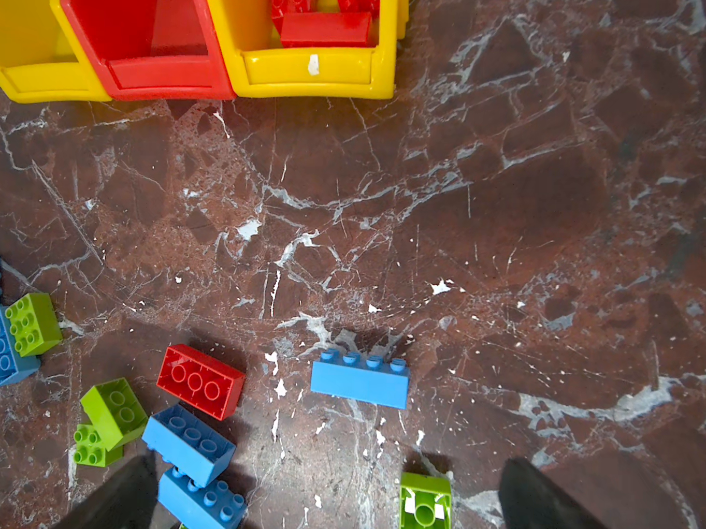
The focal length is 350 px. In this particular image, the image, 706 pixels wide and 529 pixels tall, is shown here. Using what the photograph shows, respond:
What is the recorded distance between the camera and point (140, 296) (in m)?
0.302

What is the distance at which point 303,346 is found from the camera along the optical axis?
10.66 inches

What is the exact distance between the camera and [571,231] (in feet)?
0.797

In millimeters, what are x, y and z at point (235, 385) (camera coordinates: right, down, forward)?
(-91, 88, 260)

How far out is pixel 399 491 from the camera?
25.0 centimetres

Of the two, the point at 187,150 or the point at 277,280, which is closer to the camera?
the point at 277,280

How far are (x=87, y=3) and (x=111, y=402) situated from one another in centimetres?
29.3

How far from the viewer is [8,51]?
11.74 inches

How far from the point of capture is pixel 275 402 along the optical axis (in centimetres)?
27.2

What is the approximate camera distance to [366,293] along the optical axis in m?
0.265

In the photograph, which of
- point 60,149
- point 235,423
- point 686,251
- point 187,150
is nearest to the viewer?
point 686,251

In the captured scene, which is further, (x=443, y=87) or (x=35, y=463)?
(x=35, y=463)

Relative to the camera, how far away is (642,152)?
239 mm

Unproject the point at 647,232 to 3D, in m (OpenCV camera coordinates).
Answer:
(0.181, -0.018, 0.235)

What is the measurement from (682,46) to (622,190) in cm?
8.9

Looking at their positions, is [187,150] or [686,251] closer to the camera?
[686,251]

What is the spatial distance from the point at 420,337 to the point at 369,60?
17.9cm

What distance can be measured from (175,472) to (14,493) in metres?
0.219

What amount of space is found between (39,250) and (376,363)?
1.162 ft

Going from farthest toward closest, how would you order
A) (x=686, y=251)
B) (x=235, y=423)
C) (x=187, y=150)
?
(x=187, y=150) → (x=235, y=423) → (x=686, y=251)

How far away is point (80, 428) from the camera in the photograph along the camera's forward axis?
0.281 meters

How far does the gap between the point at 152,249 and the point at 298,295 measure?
5.72 inches

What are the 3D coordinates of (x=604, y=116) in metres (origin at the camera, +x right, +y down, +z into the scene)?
(0.161, -0.089, 0.244)
